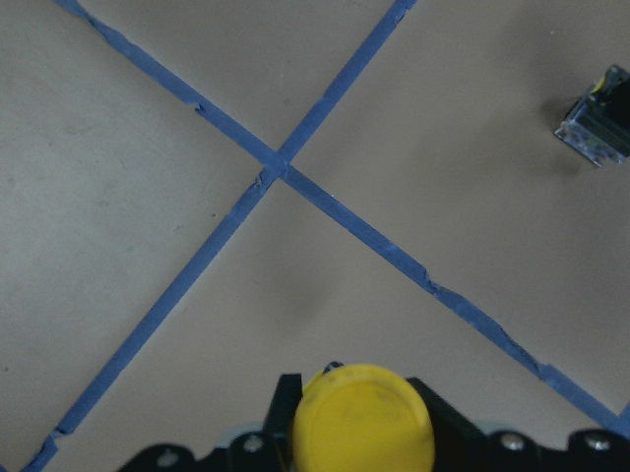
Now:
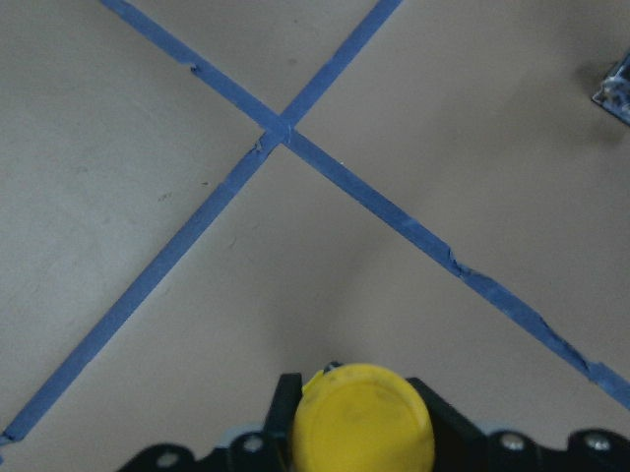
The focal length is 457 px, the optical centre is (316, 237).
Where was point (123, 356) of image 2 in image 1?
[151, 364]
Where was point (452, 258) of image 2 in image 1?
[427, 278]
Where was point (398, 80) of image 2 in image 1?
[381, 117]
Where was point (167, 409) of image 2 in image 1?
[191, 407]
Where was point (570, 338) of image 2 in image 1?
[525, 345]
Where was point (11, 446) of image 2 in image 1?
[63, 438]
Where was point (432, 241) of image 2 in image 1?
[411, 263]
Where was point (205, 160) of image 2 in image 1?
[212, 194]
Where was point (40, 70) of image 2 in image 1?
[58, 111]
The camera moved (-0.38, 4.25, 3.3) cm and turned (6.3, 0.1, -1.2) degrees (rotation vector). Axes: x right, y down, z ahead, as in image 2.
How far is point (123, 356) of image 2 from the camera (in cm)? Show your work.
Match in image 1: (151, 364)
Lens distortion: small
Without the rotation = (151, 364) rotated by (-6.3, -0.1, 1.2) degrees = (141, 416)
Parallax in y = 416 - 356 = 60 px
Pixels from centre = 416 - 237 = 179 px
Depth = (focal length * move down - pixels from centre * move ahead) / parallax = (457 * 4.25 - 179 * 3.3) / 60 = (1942.25 - 590.7) / 60 = 1351.55 / 60 = 22.5 cm
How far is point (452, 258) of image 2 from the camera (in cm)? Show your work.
Match in image 1: (427, 278)
Lens distortion: small
Without the rotation = (427, 278) rotated by (-6.3, -0.1, 1.2) degrees = (427, 332)
Parallax in y = 332 - 258 = 74 px
Pixels from centre = 332 - 237 = 95 px
Depth = (focal length * move down - pixels from centre * move ahead) / parallax = (457 * 4.25 - 95 * 3.3) / 74 = (1942.25 - 313.5) / 74 = 1628.75 / 74 = 22.0 cm
